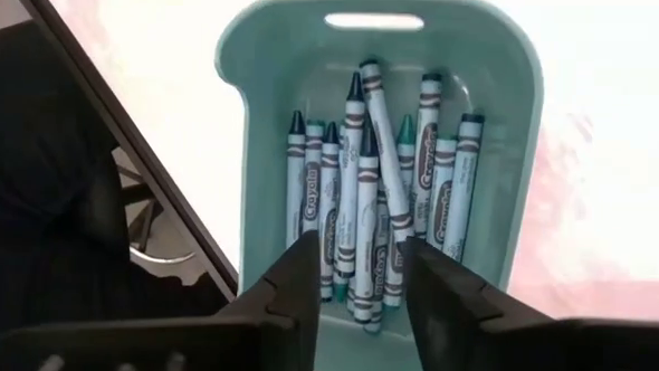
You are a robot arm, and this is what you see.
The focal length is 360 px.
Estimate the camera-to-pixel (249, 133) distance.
15.0 cm
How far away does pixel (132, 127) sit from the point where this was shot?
20.8 cm
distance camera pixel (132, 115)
20.6 cm
